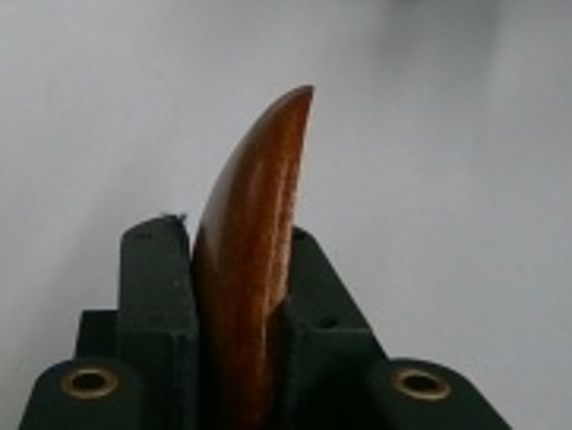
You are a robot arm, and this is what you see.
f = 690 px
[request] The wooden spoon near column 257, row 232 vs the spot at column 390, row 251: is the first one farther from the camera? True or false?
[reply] False.
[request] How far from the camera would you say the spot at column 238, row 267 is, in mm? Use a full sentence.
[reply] The distance between the lens and the spot at column 238, row 267 is 84 millimetres.
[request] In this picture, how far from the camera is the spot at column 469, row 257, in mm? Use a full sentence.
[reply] The z-distance from the camera to the spot at column 469, row 257 is 207 millimetres.
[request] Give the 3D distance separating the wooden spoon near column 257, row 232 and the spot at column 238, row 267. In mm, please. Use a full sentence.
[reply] Between the wooden spoon near column 257, row 232 and the spot at column 238, row 267, the distance is 5 millimetres.
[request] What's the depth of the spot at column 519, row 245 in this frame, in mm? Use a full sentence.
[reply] In this image, the depth of the spot at column 519, row 245 is roughly 216 millimetres.
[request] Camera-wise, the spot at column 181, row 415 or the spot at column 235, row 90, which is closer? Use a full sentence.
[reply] Between the spot at column 181, row 415 and the spot at column 235, row 90, the one that comes first in depth is the spot at column 181, row 415.
